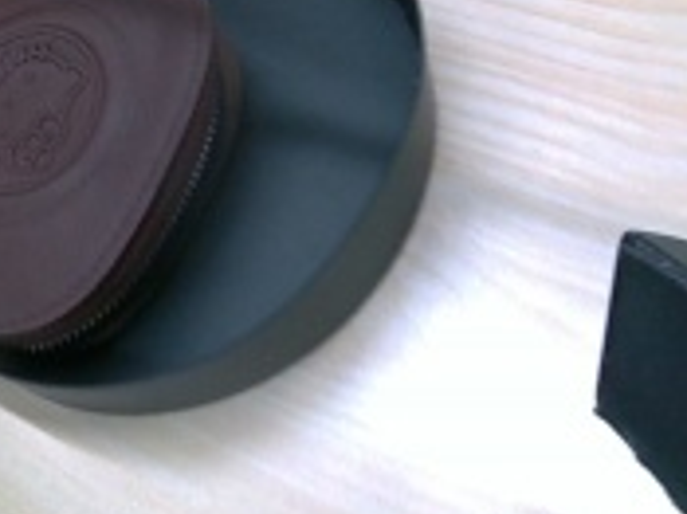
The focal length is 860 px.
Operator: From where the camera sits, does point [343, 33] lie nearer than point [363, 237]? Reply YES or NO.
Robot: NO
Operator: Give an estimate of the distance between point [645, 198] and point [288, 323]. (in inches)
Robot: They're about 3.3 in apart.
Operator: How far does the camera sit from point [288, 323]? (in inches)
Robot: It's about 7.1 in away.
Operator: Point [645, 198] — depth? (in inches)
Robot: 7.9 in.
Operator: How much distance lies between point [363, 237] and point [390, 41], point to point? (in inches)
Robot: Somewhere around 2.7 in.
Operator: How far is point [390, 41] from where the picture was taken? (in inches)
Robot: About 8.9 in.
Operator: Can you tell how far point [127, 319] is from the camera? (in inches)
Robot: Point [127, 319] sits about 8.3 in away.
Operator: Quick one: depth of point [351, 182]? (in inches)
Robot: It's 8.4 in away.
